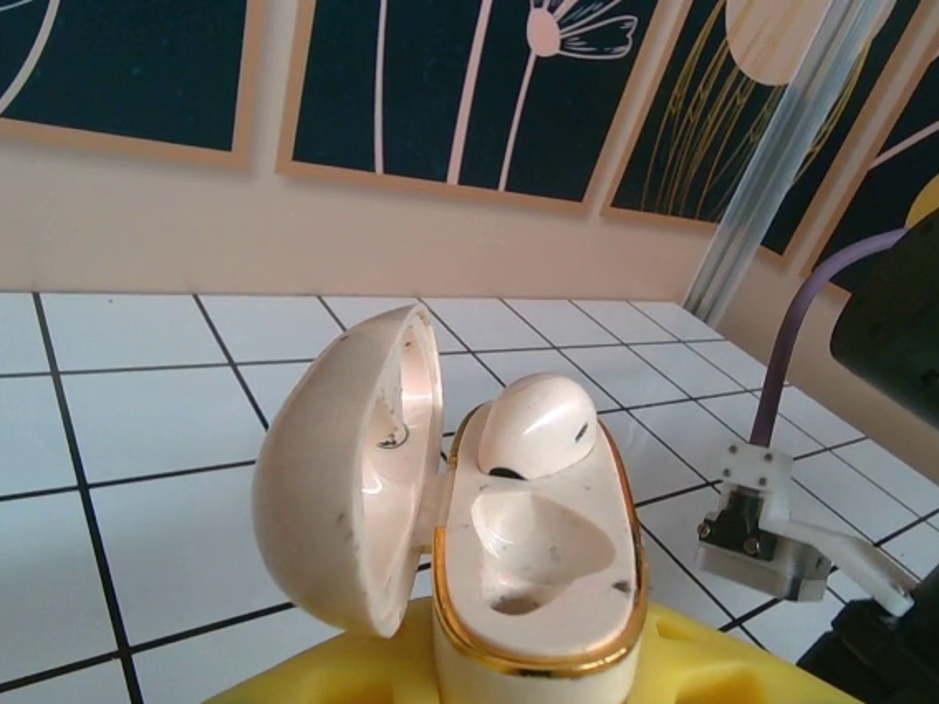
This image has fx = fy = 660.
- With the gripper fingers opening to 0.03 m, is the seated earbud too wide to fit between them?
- no
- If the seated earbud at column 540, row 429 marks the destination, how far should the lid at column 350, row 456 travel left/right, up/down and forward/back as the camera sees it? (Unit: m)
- right 0.018 m, then up 0.001 m, then forward 0.023 m
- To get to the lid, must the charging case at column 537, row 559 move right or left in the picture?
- left
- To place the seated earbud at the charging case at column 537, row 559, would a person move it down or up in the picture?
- down
